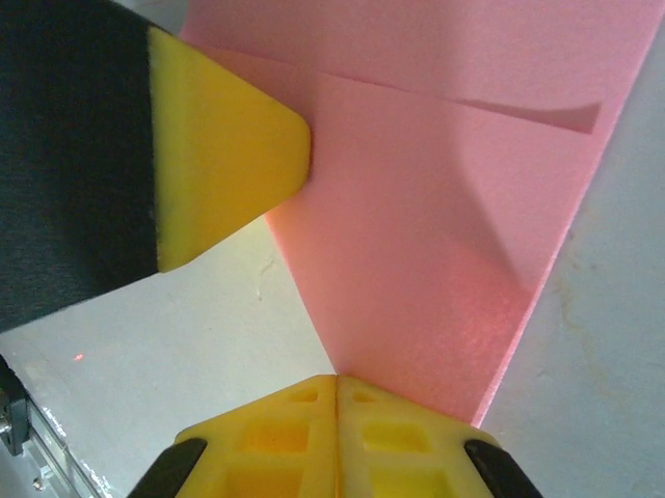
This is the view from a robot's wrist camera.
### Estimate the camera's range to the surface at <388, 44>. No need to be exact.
Around 7 centimeters.

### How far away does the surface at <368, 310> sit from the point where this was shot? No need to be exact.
Around 9 centimeters.

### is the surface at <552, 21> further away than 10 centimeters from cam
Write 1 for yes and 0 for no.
0

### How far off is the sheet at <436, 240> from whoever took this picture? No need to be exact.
Around 8 centimeters.

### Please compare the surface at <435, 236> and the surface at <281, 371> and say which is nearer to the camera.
The surface at <435, 236>.

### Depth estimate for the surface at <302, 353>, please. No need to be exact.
Around 11 centimeters.

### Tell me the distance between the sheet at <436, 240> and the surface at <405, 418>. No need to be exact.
Around 3 centimeters.

